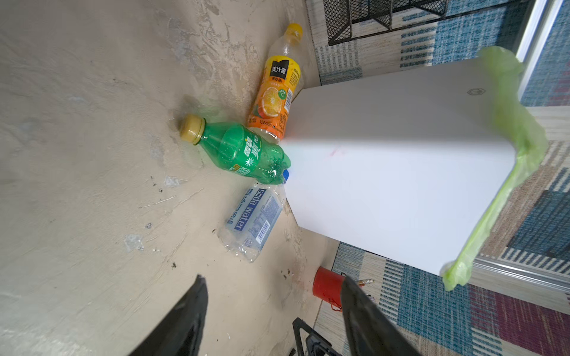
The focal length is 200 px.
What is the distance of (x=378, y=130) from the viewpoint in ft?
0.870

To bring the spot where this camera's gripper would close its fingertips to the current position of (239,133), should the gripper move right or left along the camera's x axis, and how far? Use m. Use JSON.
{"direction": "left", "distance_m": 0.042}

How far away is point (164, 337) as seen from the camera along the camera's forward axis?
0.062 m

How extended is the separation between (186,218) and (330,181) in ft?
0.741

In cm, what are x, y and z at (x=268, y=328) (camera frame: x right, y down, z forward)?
(-1.2, 33.7, 46.0)

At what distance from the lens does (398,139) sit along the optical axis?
24.0 centimetres

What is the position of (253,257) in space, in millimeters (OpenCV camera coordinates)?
(-31, 118, 295)

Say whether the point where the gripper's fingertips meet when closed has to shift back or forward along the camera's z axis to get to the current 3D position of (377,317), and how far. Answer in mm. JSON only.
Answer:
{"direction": "back", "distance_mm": 27}

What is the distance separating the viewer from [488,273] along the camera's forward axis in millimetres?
692

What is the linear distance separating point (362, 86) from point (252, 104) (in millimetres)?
205

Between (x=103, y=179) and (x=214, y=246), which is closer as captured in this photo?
(x=103, y=179)

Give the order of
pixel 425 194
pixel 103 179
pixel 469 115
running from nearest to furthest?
pixel 103 179 → pixel 469 115 → pixel 425 194

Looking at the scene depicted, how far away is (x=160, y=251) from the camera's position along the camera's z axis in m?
0.237

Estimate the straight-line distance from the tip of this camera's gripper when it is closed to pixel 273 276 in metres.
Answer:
0.395

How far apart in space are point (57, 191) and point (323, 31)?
55.9 centimetres

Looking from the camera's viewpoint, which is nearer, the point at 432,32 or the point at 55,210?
the point at 55,210

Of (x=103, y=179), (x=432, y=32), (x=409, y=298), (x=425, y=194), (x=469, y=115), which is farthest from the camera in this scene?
(x=409, y=298)

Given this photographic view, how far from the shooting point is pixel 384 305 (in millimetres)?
727

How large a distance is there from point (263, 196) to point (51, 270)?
0.230m

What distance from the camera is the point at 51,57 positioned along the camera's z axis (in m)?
0.154

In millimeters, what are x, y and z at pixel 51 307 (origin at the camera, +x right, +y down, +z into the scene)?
(-186, 107, 167)

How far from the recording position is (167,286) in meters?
0.248

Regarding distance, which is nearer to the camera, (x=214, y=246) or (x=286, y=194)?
(x=214, y=246)

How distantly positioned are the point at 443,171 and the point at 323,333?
749mm

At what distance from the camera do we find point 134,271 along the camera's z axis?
21.6cm

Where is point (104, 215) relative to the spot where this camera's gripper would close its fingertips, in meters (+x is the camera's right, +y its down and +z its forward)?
(-0.161, -0.012, 0.096)

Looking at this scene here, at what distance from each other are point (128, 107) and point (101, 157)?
0.171 feet
